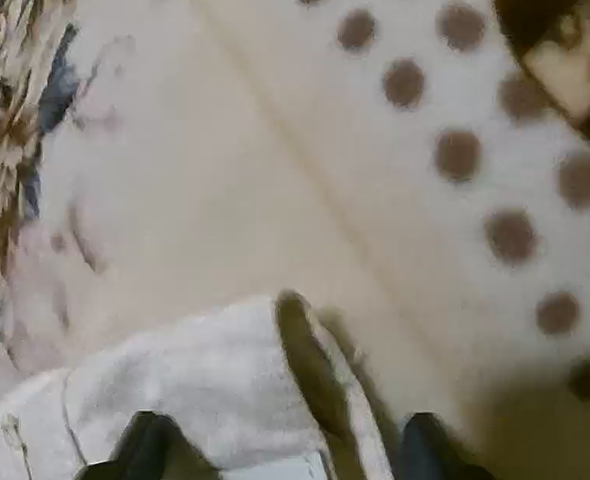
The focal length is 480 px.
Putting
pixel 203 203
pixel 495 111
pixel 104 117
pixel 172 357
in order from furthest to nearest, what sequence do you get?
pixel 104 117
pixel 203 203
pixel 172 357
pixel 495 111

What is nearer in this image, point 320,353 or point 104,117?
point 320,353

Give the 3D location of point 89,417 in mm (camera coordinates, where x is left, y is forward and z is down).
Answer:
(66, 133, 55)

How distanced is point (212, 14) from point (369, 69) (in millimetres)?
71

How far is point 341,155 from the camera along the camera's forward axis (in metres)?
0.118

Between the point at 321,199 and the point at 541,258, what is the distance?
5.6 centimetres

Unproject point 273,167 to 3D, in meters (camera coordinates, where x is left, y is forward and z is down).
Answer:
(0.006, 0.132, -0.020)

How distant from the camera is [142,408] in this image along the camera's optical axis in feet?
0.402

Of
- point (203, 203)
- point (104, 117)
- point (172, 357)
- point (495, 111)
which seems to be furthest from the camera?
point (104, 117)

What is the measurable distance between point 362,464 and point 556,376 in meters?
0.050

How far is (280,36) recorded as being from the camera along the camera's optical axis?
0.132 metres

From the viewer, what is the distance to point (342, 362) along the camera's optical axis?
0.109 meters

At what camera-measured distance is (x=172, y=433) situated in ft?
0.388

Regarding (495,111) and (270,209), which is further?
(270,209)

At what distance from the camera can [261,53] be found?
0.136m

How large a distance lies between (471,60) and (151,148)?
0.116m

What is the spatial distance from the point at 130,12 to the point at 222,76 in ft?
0.273

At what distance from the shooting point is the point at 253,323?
4.15 inches

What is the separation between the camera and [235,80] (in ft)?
0.468

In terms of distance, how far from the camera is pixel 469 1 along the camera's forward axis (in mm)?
96

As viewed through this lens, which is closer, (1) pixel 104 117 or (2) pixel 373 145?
(2) pixel 373 145

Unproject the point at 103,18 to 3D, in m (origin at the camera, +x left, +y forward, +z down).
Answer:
(0.093, 0.206, -0.114)

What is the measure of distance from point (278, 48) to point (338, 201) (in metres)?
0.051
